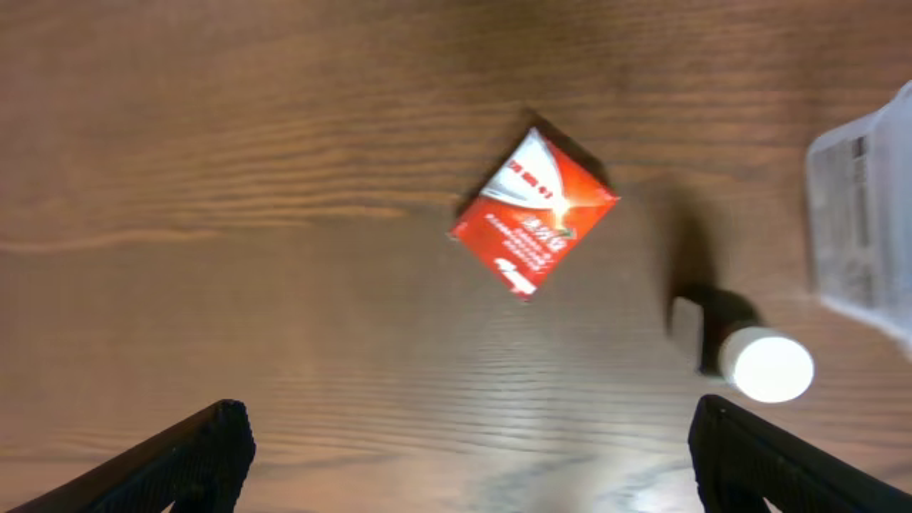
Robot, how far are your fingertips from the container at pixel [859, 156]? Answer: Something like 26.0 centimetres.
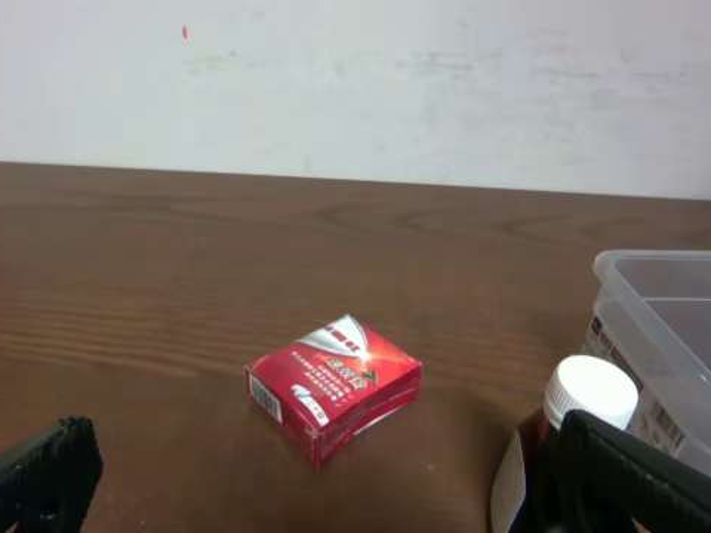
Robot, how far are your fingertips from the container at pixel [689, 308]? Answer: Something like 31.4 centimetres.
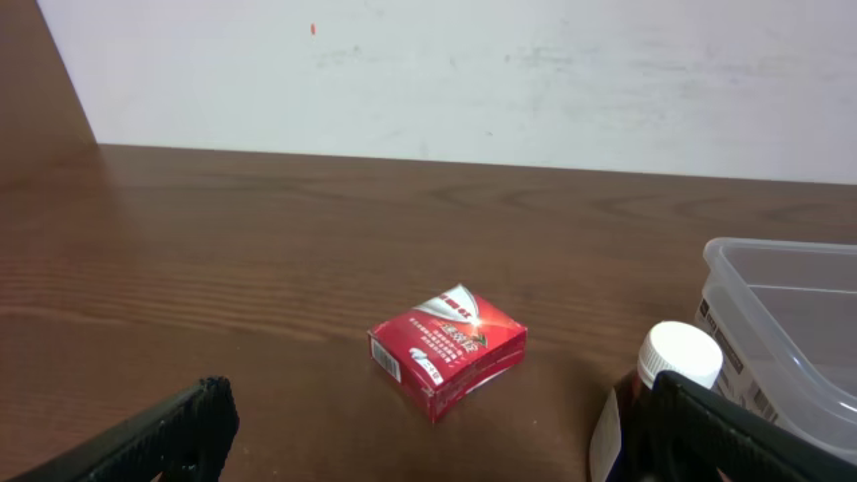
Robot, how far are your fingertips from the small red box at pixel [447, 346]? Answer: Something like 18.8 centimetres.
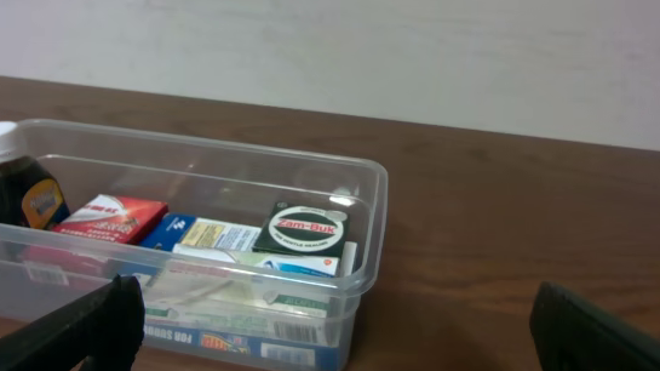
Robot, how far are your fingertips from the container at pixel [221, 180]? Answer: Something like 26.8 centimetres.
